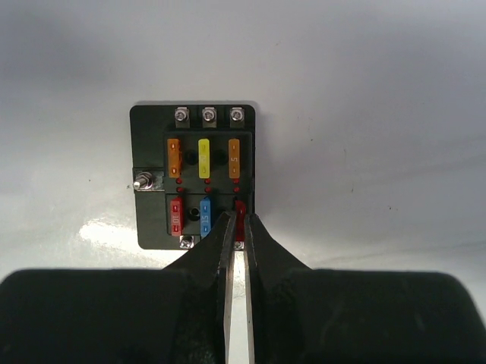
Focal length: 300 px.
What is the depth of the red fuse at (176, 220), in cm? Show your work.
Actual size ≈ 2.0 cm
Opposite edges: (176, 198), (176, 236)
Size in the image = 236 - 198 = 38 px
Depth = focal length * actual size / size in the image = 300 * 2.0 / 38 = 15.8 cm
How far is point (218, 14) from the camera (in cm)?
15.4
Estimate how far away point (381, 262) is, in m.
0.180
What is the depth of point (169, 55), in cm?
15.9
